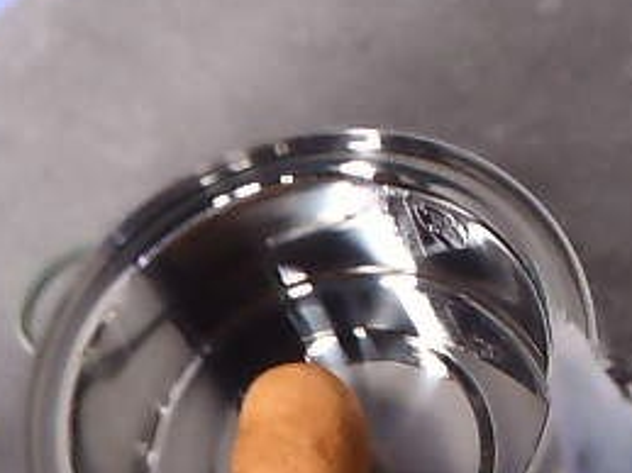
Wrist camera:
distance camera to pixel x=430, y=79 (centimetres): 71.0
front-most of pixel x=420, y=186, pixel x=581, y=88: pixel x=420, y=186
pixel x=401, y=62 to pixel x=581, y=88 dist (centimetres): 12.0
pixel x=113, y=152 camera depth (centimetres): 75.9
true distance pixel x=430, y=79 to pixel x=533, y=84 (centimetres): 6.5
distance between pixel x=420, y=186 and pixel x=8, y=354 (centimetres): 31.7
